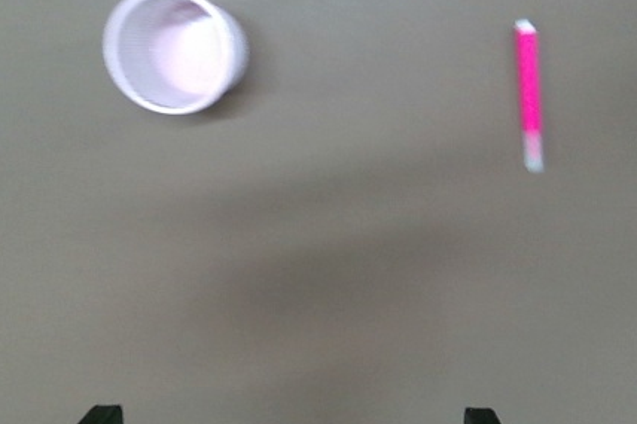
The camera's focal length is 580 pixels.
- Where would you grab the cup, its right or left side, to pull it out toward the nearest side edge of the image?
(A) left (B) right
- A
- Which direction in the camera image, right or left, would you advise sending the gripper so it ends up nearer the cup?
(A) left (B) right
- A
